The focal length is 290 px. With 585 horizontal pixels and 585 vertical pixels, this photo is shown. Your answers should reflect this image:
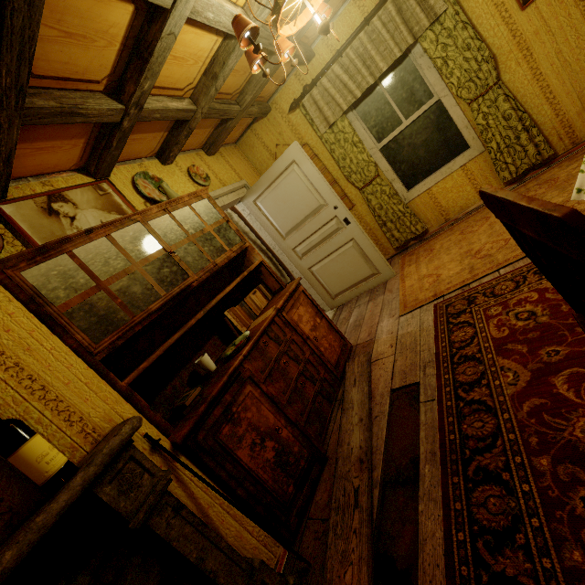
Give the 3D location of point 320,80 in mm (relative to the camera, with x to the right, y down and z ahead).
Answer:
(347, -2634, 3641)

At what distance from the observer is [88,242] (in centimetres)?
177

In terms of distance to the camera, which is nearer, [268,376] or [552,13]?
[268,376]

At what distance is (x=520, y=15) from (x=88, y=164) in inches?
173

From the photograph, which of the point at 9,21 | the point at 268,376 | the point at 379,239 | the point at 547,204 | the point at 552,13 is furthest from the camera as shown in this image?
the point at 379,239

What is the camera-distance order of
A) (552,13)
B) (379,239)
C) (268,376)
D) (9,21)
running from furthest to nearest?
(379,239)
(552,13)
(268,376)
(9,21)

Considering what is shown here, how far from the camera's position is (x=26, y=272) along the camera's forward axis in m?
1.51

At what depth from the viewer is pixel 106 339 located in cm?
163

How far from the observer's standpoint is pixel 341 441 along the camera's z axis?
206cm

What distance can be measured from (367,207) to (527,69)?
2165 mm

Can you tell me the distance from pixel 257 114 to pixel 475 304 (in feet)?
11.7

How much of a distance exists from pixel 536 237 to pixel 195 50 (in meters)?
2.74

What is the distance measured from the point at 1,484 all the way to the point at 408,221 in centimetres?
442

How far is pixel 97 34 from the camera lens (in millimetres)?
1660

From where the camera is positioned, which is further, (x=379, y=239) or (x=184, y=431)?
(x=379, y=239)

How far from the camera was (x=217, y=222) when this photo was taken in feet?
8.98

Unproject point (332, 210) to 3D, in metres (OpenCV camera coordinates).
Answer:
(0.50, -1.04, 3.70)

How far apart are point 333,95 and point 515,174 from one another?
2391mm

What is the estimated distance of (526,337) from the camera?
176cm

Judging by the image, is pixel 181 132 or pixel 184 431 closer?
pixel 184 431

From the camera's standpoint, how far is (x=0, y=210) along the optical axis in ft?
6.38

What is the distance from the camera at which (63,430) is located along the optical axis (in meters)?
1.26

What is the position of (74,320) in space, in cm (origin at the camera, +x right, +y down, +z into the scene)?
(-117, 15, 157)
